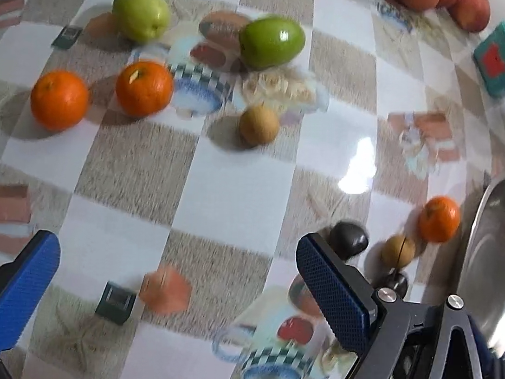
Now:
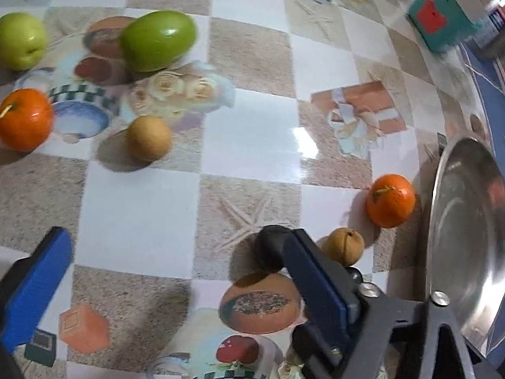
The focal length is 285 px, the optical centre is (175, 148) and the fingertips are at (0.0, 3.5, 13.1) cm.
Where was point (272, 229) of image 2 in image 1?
[346, 223]
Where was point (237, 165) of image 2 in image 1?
[325, 162]
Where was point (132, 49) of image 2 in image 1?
[253, 45]
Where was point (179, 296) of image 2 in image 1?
[260, 270]
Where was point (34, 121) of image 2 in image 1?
[158, 91]
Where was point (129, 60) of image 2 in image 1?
[247, 54]
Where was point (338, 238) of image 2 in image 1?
[395, 243]
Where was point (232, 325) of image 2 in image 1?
[297, 306]
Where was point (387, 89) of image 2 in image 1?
[448, 122]
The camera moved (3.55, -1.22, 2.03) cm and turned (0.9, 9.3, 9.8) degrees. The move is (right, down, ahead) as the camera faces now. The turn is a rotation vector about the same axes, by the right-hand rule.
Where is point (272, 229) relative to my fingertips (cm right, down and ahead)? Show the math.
In image 1: (346, 223)
Lens distortion: noticeable, but triangulation still works here
Without the rotation = (346, 223) rotated by (-0.9, -9.3, -9.8) degrees = (298, 197)
Disparity in y = 197 − 229 = -32 px
Pixels from centre = 197 − 148 = 49 px
Depth = (focal length × move down − pixels from centre × move ahead) ÷ disparity = (285 × (-1.22) − 49 × 2.03) ÷ (-32) = (-347.7 − 99.47) ÷ (-32) = -447.17 ÷ (-32) = 14.0 cm
Right of the camera ≈ 5.1 cm
Down from the camera ≈ 4.2 cm
From the fingertips = (right, down, depth) − fingertips = (5.1, 4.2, 14.0) − (0.0, 3.5, 13.1) = (5.1, 0.7, 0.9) cm
Would the fingertips close on that exact spot? no
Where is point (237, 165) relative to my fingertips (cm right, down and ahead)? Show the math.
In image 1: (325, 162)
Lens distortion: too large to triangulate
Depth ≈ 17.0 cm
Right of the camera = (x − centre x) × depth ÷ focal length = (237 − 175) × 17.0 ÷ 285 = 3.7 cm
Down from the camera = (y − centre y) × depth ÷ focal length = (165 − 148) × 17.0 ÷ 285 = 1.0 cm
From the fingertips = (right, down, depth) − fingertips = (3.7, 1.0, 17.0) − (0.0, 3.5, 13.1) = (3.7, -2.5, 3.9) cm
Would the fingertips close on that exact spot? no
